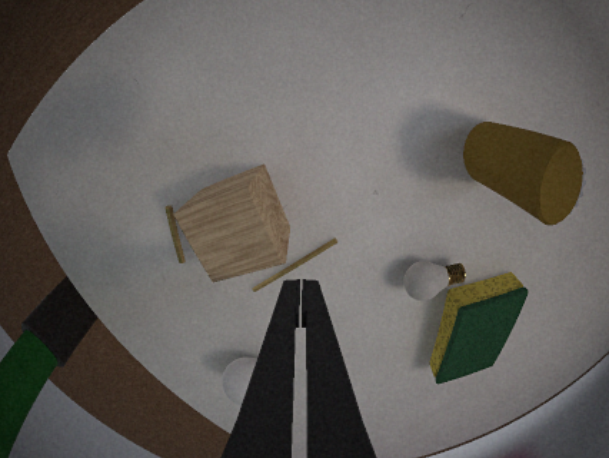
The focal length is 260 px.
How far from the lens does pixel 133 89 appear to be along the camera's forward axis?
0.318ft

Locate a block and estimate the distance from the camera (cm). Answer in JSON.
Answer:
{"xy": [236, 225], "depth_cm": 9.2}

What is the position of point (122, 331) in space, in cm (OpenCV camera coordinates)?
(-16.5, 9.3, 17.9)

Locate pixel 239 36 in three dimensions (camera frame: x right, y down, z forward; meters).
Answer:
(-0.028, -0.085, 0.089)

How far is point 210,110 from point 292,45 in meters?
0.047

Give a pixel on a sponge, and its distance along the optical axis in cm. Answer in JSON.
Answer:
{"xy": [476, 325], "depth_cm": 13.3}

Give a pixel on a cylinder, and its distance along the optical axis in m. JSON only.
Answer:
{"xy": [526, 169], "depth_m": 0.067}

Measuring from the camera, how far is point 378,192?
12.2 cm

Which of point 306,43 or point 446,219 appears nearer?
point 306,43

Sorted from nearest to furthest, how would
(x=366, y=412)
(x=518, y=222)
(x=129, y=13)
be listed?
(x=129, y=13)
(x=518, y=222)
(x=366, y=412)

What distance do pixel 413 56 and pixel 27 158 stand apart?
258 millimetres

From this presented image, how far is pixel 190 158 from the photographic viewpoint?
0.115 m

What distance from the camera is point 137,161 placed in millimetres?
114

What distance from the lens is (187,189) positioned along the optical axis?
122 millimetres

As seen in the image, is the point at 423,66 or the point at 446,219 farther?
the point at 446,219

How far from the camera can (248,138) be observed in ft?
0.364

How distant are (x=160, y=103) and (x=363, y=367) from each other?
8.97 inches

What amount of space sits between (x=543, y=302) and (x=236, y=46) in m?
0.306

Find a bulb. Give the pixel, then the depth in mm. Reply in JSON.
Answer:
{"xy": [431, 279], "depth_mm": 122}

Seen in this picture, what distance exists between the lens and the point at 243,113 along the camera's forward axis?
10.6 cm

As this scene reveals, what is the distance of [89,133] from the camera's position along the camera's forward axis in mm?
105

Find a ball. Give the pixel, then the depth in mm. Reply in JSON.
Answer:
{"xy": [238, 378], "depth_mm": 152}
